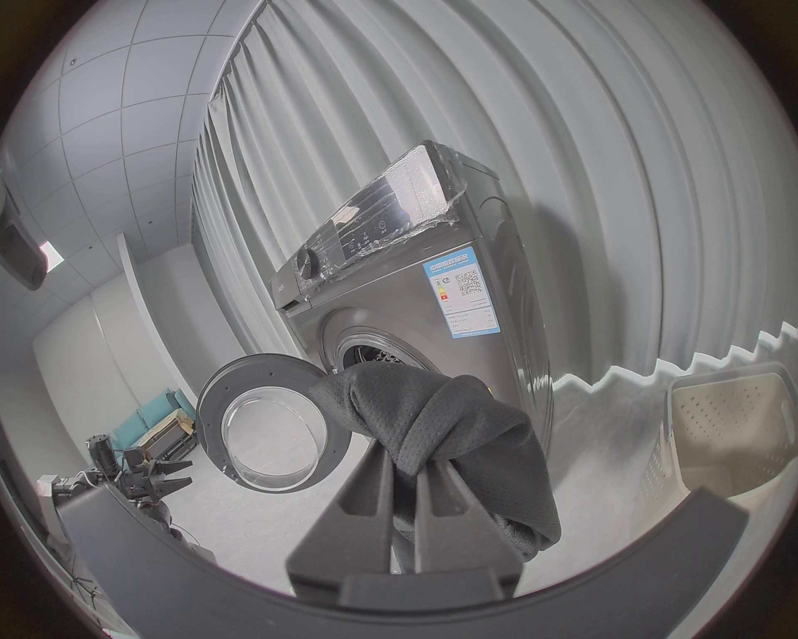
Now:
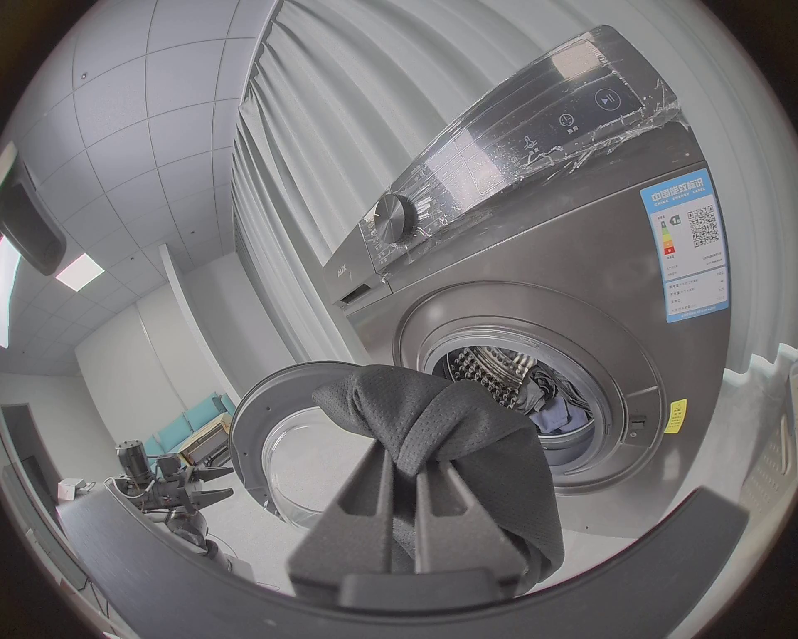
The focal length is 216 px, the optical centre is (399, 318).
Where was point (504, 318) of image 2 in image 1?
[373, 328]
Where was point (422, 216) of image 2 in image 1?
[322, 265]
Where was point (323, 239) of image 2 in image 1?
[277, 243]
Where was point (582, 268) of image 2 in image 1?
[400, 304]
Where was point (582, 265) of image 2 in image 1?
[400, 302]
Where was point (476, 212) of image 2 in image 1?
[346, 269]
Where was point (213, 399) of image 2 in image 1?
[167, 395]
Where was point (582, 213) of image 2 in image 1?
[395, 275]
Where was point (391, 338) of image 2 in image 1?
[316, 338]
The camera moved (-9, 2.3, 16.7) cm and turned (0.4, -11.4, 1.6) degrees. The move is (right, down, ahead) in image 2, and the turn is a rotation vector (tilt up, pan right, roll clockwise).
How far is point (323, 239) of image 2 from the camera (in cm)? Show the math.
Same point in image 1: (277, 243)
Lens distortion: too large to triangulate
Depth by eye: about 127.7 cm
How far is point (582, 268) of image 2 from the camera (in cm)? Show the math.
Same point in image 1: (400, 304)
Lens distortion: too large to triangulate
Depth by eye: about 14.6 cm
